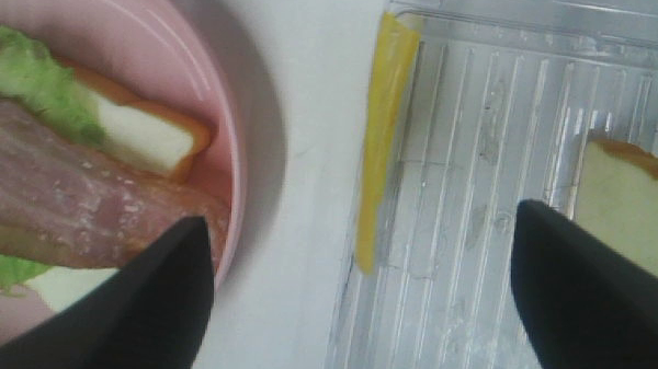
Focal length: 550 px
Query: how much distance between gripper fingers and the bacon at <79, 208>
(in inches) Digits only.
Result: 6
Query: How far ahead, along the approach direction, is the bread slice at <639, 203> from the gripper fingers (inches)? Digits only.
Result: 3
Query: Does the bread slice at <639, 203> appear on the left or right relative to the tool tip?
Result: right
